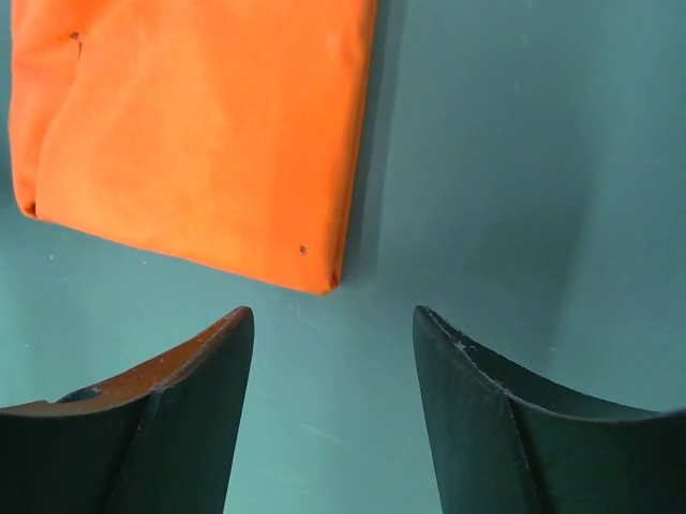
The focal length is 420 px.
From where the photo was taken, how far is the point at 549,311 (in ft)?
0.476

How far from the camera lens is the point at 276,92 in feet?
0.521

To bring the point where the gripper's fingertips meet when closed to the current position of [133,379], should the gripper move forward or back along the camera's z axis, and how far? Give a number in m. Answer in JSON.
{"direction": "back", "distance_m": 0.063}

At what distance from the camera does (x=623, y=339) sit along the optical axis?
0.445ft

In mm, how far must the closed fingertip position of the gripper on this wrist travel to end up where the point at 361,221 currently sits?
45

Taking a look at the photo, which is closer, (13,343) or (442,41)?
(442,41)

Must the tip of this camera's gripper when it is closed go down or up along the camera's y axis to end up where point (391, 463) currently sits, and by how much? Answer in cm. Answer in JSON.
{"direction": "down", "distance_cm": 7.0}

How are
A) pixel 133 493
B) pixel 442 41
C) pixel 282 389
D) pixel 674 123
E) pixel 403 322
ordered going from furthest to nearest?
1. pixel 282 389
2. pixel 403 322
3. pixel 442 41
4. pixel 674 123
5. pixel 133 493

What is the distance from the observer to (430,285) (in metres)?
0.164

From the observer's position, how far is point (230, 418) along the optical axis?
125 millimetres

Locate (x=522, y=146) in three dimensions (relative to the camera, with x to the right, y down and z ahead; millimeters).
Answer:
(61, -39, 141)

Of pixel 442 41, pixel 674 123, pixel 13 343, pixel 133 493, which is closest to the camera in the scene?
pixel 133 493

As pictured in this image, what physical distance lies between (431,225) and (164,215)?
0.397ft

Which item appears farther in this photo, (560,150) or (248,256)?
(248,256)

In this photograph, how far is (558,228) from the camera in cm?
14.0

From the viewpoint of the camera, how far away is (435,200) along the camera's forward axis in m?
0.158

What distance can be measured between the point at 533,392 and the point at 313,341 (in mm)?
126

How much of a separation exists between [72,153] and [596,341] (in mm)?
250

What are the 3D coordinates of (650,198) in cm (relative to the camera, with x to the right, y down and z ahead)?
(9.4, -1.9, 12.6)

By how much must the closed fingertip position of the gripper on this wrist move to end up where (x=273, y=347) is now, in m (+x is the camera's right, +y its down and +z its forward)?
(-0.030, 0.023, 0.058)

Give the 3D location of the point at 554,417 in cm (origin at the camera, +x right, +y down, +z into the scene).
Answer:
(3.1, 2.3, 6.0)

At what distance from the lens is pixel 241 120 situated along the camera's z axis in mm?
167

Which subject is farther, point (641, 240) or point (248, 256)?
point (248, 256)

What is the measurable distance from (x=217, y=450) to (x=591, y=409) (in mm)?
89

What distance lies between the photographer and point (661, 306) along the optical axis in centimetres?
12.9

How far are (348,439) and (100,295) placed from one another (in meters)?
0.188

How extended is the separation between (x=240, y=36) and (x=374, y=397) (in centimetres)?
15.9
